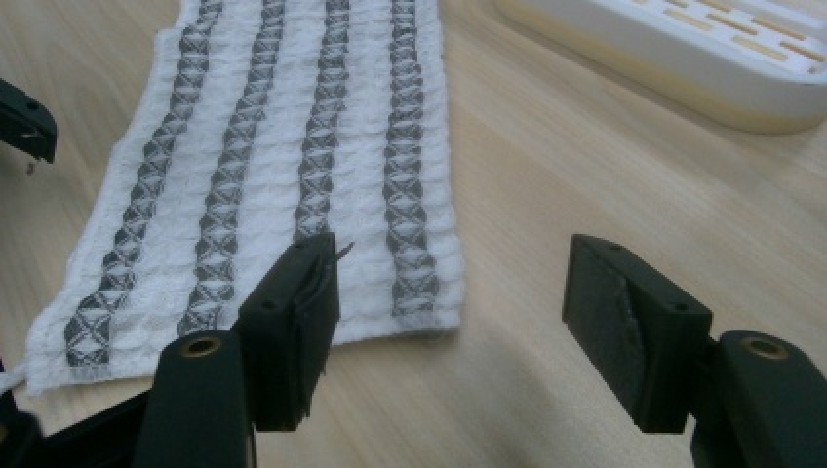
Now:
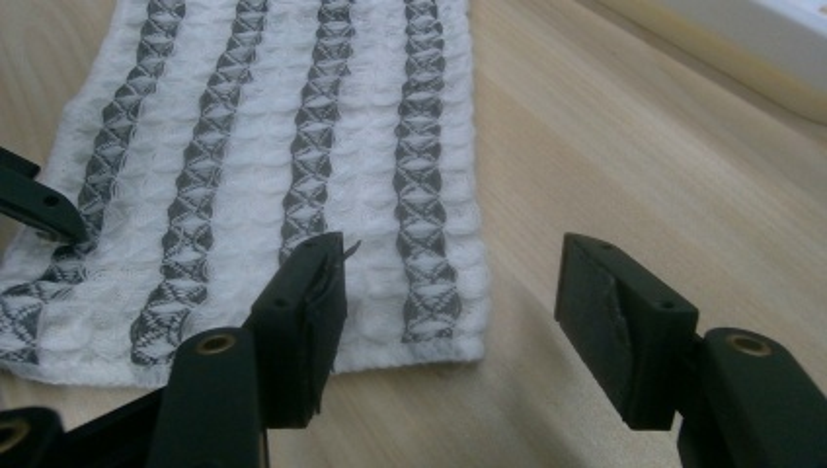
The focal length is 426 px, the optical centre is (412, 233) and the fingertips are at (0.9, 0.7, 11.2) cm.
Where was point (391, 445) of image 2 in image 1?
[387, 403]
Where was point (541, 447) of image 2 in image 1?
[522, 409]
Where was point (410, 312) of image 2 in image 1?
[398, 293]
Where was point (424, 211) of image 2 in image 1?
[408, 214]
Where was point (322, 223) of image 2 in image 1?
[326, 228]
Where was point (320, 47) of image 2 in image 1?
[321, 89]
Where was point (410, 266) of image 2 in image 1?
[398, 258]
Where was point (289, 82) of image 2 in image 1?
[296, 118]
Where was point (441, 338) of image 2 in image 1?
[423, 310]
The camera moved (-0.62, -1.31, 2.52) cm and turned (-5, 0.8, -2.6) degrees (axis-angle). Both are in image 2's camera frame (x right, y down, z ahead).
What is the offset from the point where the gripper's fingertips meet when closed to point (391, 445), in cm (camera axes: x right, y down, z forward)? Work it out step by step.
Same point in image 1: (387, 403)
Lens distortion: small
Without the rotation = (387, 403) rotated by (5, -0.8, 2.6) degrees = (375, 360)
Shift in y = 360 - 445 = -85 px
Pixels from centre = 360 - 233 = 127 px
Depth = (focal length × move down - pixels from centre × move ahead) / shift = (426 × (-1.31) - 127 × 2.52) / (-85) = (-558.06 - 320.04) / (-85) = -878.1 / (-85) = 10.3 cm
Right of the camera = (x - centre x) × depth / focal length = (391 - 412) × 10.3 / 426 = -0.5 cm
Down from the camera = (y - centre y) × depth / focal length = (445 - 233) × 10.3 / 426 = 5.1 cm
Offset = (right, down, depth) - fingertips = (-0.5, 5.1, 10.3) - (0.9, 0.7, 11.2) = (-1.4, 4.4, -0.9) cm
Would the fingertips close on that exact spot? no
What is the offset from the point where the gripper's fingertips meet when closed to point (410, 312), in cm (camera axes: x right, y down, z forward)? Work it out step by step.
Same point in image 1: (398, 293)
Lens distortion: small
Without the rotation = (398, 293) rotated by (5, -0.8, 2.6) degrees = (390, 255)
Shift in y = 255 - 312 = -57 px
Pixels from centre = 255 - 233 = 22 px
Depth = (focal length × move down - pixels from centre × move ahead) / shift = (426 × (-1.31) - 22 × 2.52) / (-57) = (-558.06 - 55.44) / (-57) = -613.5 / (-57) = 10.8 cm
Right of the camera = (x - centre x) × depth / focal length = (410 - 412) × 10.8 / 426 = -0.1 cm
Down from the camera = (y - centre y) × depth / focal length = (312 - 233) × 10.8 / 426 = 2.0 cm
Offset = (right, down, depth) - fingertips = (-0.1, 2.0, 10.8) - (0.9, 0.7, 11.2) = (-1.0, 1.3, -0.4) cm
Would the fingertips close on that exact spot? maybe
